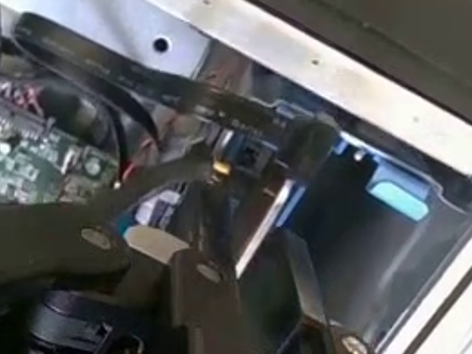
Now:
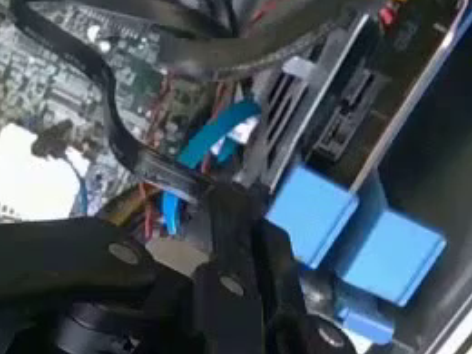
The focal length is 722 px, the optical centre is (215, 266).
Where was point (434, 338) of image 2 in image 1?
out of view
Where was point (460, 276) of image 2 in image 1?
out of view
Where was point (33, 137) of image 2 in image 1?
out of view
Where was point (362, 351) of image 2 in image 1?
out of view
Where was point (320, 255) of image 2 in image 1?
out of view
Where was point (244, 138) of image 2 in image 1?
hidden
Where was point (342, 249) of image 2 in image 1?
out of view
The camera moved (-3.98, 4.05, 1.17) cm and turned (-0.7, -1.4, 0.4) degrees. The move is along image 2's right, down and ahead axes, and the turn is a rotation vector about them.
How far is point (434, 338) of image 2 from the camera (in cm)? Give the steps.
Same point in image 1: out of view, so can't triangulate
Estimated depth ~ 22.5 cm
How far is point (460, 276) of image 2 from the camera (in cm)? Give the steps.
Same point in image 1: out of view, so can't triangulate
Estimated depth ~ 22.8 cm
